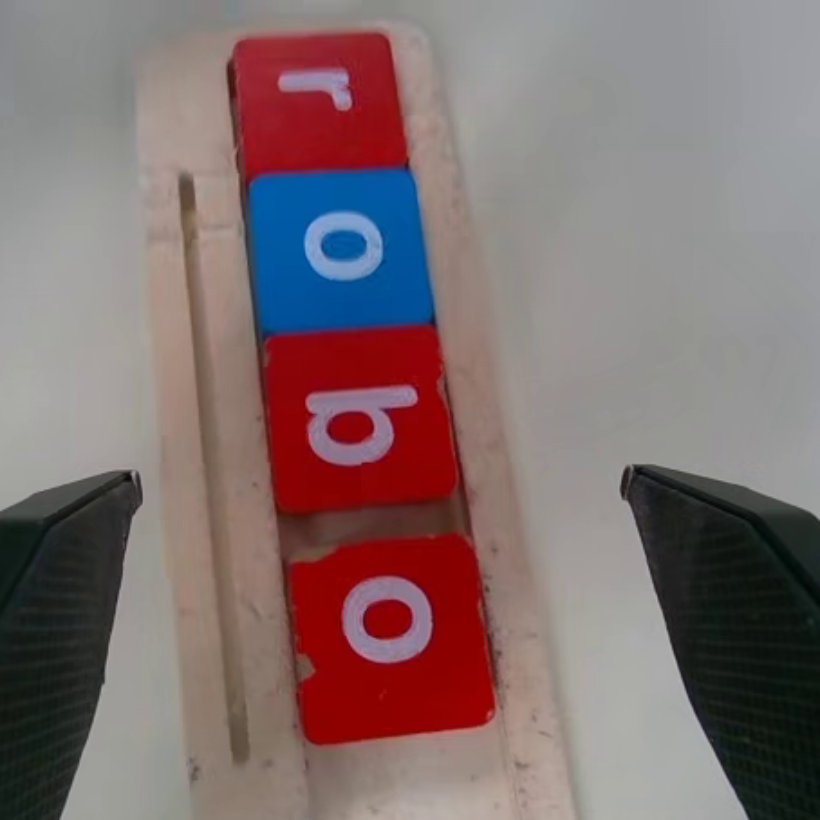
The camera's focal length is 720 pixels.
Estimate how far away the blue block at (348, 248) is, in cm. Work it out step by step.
Real size ≈ 3.2 cm
Endpoints: (252, 257), (423, 242)
Size in the image = √((423 − 252)² + (257 − 242)²) = 172 px
Depth = focal length × real size / size in the image = 720 × 3.2 / 172 = 13.4 cm
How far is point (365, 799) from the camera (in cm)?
11.4
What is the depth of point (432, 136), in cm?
14.6
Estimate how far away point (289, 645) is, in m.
0.117
